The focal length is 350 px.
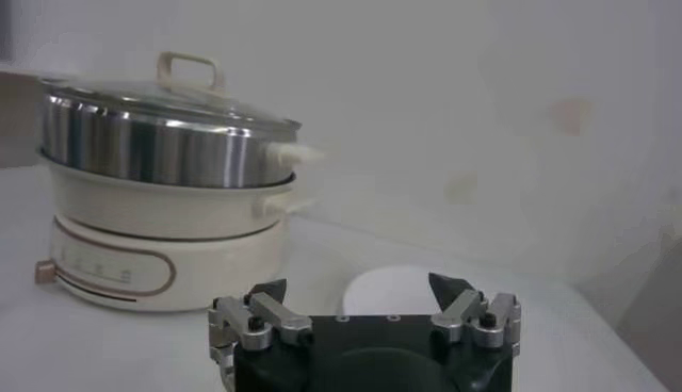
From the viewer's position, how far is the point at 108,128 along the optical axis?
0.319 m

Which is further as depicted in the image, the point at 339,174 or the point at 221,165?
the point at 339,174

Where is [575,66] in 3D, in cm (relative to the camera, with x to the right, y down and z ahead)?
(42.0, -24.6, 62.8)

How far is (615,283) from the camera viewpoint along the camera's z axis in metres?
0.680

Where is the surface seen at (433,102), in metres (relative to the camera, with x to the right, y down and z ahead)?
(0.178, -0.198, 0.697)

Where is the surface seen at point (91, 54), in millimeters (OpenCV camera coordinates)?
(-653, -382, 898)

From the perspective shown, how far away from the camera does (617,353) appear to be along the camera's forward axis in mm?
480

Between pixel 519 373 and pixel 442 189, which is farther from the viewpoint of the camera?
pixel 442 189

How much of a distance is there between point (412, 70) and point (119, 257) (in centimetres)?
59.5

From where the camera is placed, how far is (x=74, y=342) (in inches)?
12.99

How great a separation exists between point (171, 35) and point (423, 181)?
69.4cm

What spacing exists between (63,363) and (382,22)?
2.389 feet

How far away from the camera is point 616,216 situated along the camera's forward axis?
65.7cm

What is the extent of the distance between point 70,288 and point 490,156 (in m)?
0.688

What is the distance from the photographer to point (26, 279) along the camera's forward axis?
41.0cm

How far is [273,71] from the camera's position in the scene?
788 millimetres

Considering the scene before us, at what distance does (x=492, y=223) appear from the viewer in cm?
71.2

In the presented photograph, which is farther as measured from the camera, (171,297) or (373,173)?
(373,173)

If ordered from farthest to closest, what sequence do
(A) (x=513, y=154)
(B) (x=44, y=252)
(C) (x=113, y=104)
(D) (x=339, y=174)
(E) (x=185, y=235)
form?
1. (D) (x=339, y=174)
2. (A) (x=513, y=154)
3. (B) (x=44, y=252)
4. (E) (x=185, y=235)
5. (C) (x=113, y=104)

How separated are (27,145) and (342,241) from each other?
95.2 cm

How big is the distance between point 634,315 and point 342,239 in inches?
23.36

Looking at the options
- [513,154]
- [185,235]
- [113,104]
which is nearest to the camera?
[113,104]

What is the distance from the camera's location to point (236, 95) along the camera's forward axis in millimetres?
817
